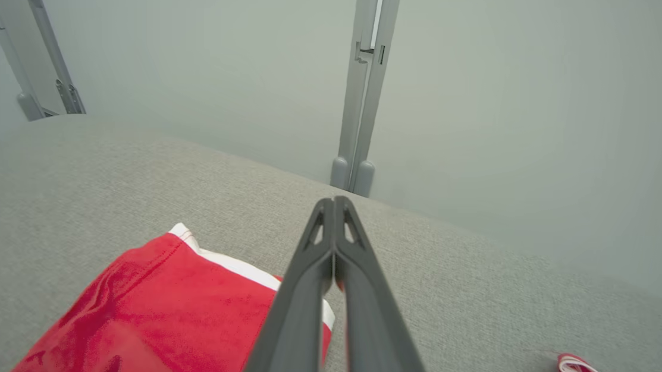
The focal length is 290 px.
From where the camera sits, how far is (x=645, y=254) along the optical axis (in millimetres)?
587

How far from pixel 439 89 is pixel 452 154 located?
0.143 metres

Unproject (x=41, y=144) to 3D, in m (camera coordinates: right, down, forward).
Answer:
(-0.451, -0.064, 0.424)

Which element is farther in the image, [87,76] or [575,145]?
[87,76]

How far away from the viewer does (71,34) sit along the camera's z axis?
83.9 centimetres

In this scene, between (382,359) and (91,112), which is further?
(91,112)

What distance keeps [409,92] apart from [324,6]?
9.20 inches

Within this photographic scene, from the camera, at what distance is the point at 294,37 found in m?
0.604

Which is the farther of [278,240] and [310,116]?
[310,116]

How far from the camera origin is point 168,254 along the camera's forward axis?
0.239 meters

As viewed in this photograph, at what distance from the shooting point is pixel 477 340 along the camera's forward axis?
0.256 metres

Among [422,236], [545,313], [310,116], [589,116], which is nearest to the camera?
[545,313]

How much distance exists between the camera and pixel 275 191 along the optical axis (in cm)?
39.8

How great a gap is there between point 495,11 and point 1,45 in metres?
1.306

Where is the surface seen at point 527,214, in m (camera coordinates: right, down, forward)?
(0.423, 0.061, 0.640)

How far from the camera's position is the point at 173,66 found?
76.5 centimetres

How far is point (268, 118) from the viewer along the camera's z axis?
748mm

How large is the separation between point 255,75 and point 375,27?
11.93 inches

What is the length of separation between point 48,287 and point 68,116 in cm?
44.7

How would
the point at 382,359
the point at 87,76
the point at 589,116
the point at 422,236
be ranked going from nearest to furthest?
the point at 382,359, the point at 422,236, the point at 589,116, the point at 87,76

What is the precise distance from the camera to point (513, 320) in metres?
0.279

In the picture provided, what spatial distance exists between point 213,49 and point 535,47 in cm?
66.3

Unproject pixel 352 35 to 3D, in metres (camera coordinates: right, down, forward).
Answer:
(0.040, -0.292, 0.564)
